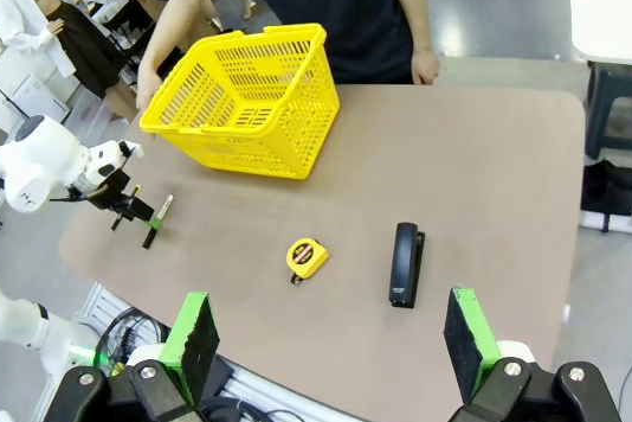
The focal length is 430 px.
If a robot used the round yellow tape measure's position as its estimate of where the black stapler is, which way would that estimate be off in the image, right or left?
left
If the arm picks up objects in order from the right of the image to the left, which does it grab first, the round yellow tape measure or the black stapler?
the black stapler
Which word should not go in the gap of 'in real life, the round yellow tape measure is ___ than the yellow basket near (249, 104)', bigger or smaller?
bigger
